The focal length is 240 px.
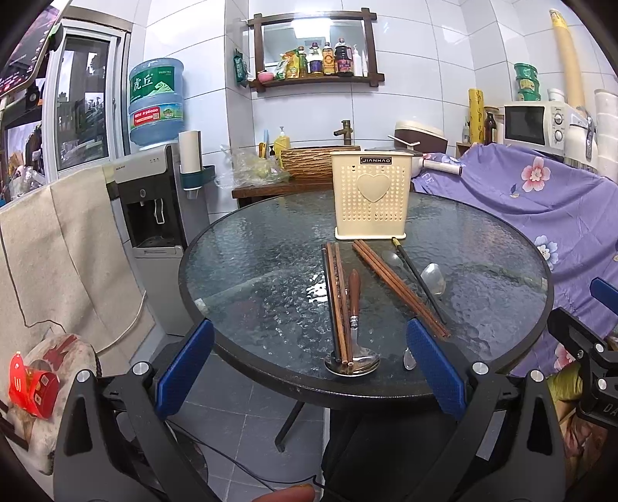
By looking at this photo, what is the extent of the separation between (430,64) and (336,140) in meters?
0.852

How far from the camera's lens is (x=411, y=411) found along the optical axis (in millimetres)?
150

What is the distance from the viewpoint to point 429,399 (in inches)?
5.67

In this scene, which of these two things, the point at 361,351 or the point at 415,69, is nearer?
the point at 361,351

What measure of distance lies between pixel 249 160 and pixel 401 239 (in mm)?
843

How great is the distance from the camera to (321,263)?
0.361 meters

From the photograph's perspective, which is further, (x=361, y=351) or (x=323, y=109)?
(x=323, y=109)

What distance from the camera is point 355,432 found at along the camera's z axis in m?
0.230

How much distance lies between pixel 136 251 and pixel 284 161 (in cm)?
81.6

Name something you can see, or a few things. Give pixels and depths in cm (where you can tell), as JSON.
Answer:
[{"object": "cream holder", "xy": [372, 193], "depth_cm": 38.7}, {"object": "black chopstick", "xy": [419, 280], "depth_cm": 27.9}, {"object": "round glass table", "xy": [240, 270]}, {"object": "wooden-handled spoon", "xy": [354, 309], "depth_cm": 24.4}]

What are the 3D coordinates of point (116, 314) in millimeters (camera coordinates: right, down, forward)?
(-842, 285, 757)

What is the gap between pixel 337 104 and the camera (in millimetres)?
1199

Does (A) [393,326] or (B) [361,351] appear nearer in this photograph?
(B) [361,351]

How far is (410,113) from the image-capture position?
3.878ft

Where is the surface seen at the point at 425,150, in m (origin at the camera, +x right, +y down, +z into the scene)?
(0.603, -0.512, 1.042)

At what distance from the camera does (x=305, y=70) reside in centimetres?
105.5

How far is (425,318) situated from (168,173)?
0.907 meters

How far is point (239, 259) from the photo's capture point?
39.2 centimetres
